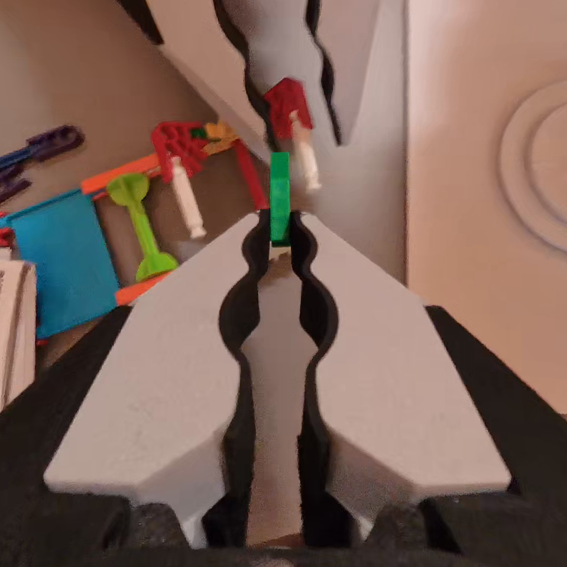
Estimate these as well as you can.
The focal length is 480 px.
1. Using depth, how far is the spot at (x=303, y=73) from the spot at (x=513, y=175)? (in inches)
4.4 inches
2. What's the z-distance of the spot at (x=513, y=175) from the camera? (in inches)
8.7 inches
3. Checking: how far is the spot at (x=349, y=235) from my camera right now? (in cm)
22.3 centimeters
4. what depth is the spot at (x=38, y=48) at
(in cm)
22.6 centimeters
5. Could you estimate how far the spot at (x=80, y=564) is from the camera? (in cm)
5.3 centimeters
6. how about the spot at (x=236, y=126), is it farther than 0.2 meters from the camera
no
